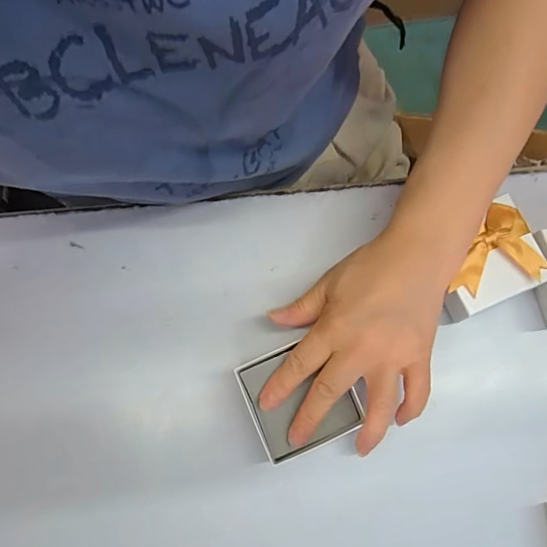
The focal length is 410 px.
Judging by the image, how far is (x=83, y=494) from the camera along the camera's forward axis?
310 mm

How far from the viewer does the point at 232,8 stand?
188 mm

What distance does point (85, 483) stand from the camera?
1.026ft

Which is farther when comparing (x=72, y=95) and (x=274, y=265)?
(x=274, y=265)

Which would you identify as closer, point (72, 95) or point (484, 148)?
point (72, 95)

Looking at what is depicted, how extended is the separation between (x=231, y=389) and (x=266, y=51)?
22.3 cm

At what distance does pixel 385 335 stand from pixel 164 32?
0.608 ft

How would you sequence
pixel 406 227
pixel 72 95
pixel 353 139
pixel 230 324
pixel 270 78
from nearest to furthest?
pixel 72 95
pixel 270 78
pixel 406 227
pixel 230 324
pixel 353 139

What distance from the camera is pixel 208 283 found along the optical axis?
0.330 m

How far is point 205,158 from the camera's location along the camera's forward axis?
0.939 feet

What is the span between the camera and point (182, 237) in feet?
1.113

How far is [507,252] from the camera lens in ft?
0.897

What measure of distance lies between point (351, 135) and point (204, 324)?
0.801 feet

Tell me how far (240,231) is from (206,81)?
0.441ft

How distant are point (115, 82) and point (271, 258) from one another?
0.158 meters

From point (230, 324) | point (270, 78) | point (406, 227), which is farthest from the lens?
point (230, 324)

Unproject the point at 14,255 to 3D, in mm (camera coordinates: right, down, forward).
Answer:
(-197, -10, 349)

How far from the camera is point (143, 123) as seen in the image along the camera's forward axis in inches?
8.97

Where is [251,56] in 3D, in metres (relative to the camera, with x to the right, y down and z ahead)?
(-0.008, -0.099, 0.207)

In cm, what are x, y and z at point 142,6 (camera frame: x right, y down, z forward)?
(-4.8, -10.0, 17.6)

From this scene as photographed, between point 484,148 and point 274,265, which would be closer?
point 484,148

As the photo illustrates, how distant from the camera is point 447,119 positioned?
0.250m

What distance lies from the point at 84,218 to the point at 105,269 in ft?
0.145
